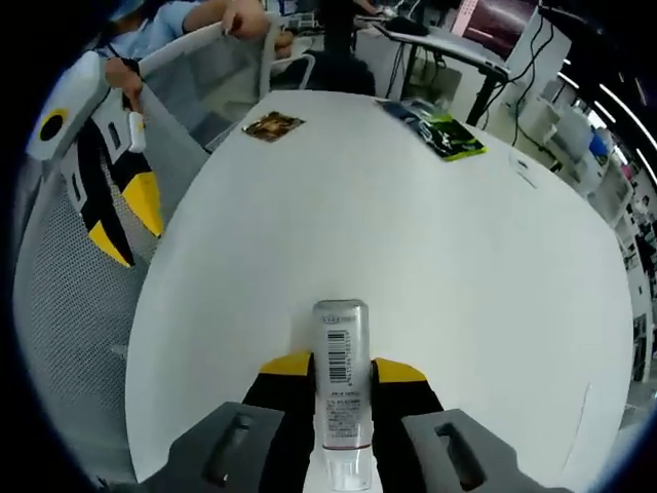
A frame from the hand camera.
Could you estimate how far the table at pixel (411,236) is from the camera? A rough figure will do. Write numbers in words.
Eighteen centimetres
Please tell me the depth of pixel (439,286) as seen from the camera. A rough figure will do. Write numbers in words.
Sixteen centimetres
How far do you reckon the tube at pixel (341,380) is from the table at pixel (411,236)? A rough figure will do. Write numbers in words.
Thirteen centimetres
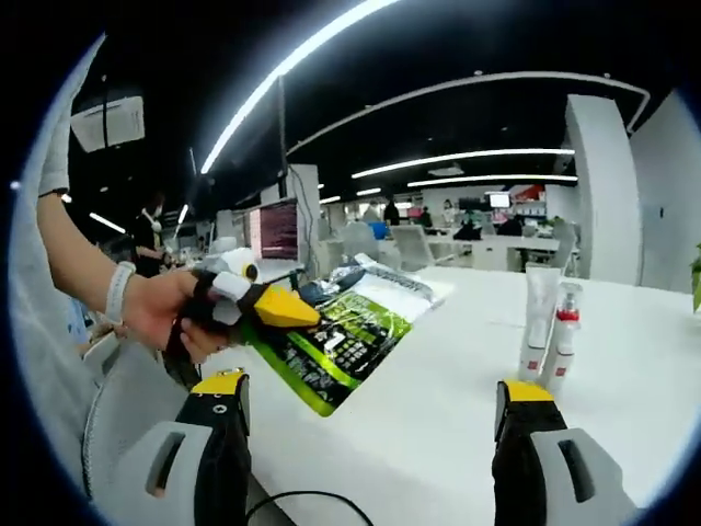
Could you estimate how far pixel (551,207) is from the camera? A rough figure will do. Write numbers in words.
Four hundred thirty centimetres
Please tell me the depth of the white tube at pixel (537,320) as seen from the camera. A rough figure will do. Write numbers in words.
Twenty-six centimetres
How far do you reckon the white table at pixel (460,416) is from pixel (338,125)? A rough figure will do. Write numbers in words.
Three hundred seventy-five centimetres
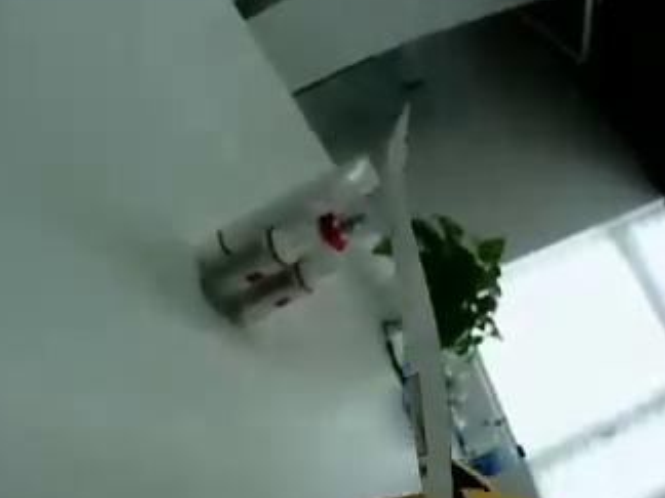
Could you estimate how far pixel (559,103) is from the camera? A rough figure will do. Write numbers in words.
Two hundred eighty-four centimetres
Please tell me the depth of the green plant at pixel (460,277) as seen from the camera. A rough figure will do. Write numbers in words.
One hundred seven centimetres
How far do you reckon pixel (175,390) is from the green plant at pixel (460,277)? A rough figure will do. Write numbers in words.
Eighty-nine centimetres
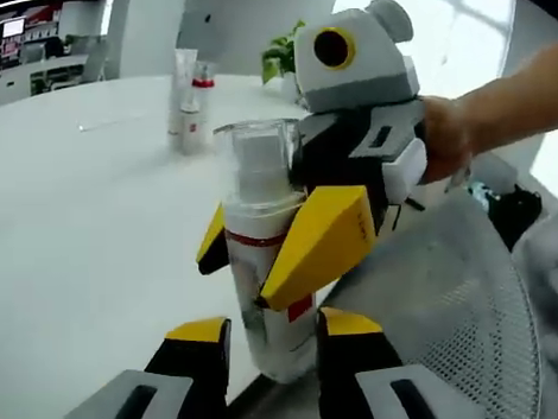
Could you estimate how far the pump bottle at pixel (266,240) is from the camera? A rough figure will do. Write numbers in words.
Eight centimetres
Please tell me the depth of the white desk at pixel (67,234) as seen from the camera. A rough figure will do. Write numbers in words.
Twenty-one centimetres
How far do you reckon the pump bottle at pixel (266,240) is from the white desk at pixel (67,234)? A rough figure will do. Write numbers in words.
Twenty-eight centimetres
